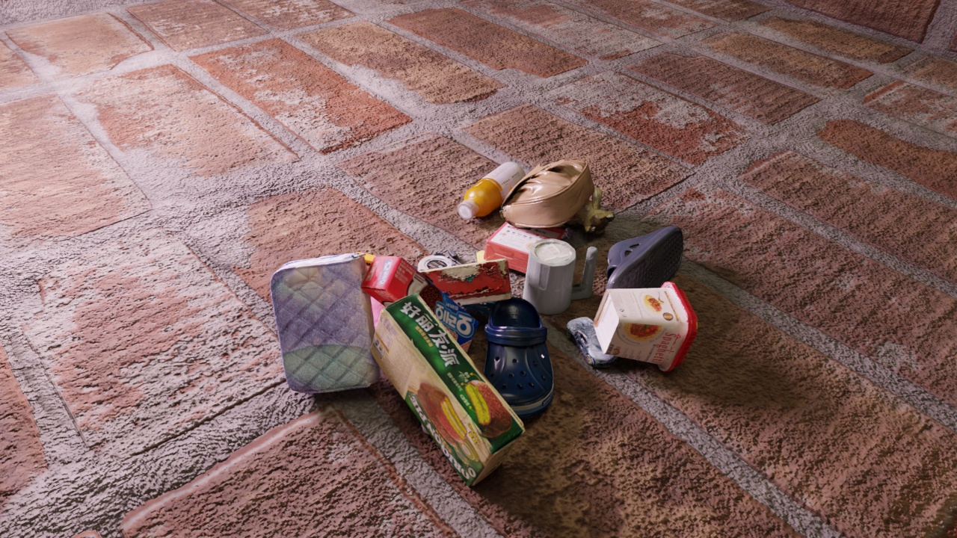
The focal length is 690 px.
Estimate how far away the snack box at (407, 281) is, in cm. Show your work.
Endpoints: (361, 288), (476, 322)
Physical size ≈ 17.7 cm
Size in pixels = √((476 - 361)² + (322 - 288)²) = 120 px
Distance = focal length × physical size / size in pixels = 690 × 17.7 / 120 = 101.8 cm
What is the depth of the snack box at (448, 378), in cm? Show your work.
Endpoints: (382, 309), (503, 459)
Physical size ≈ 25.4 cm
Size in pixels = √((503 - 382)² + (459 - 309)²) = 193 px
Distance = focal length × physical size / size in pixels = 690 × 25.4 / 193 = 90.8 cm
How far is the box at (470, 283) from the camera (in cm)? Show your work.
Endpoints: (417, 270), (509, 275)
Physical size ≈ 14.9 cm
Size in pixels = √((509 - 417)² + (275 - 270)²) = 92 px
Distance = focal length × physical size / size in pixels = 690 × 14.9 / 92 = 111.8 cm
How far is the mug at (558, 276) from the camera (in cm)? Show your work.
Endpoints: (555, 239), (555, 314)
Physical size ≈ 12.8 cm
Size in pixels = 314 - 239 = 75 px
Distance = focal length × physical size / size in pixels = 690 × 12.8 / 75 = 117.8 cm
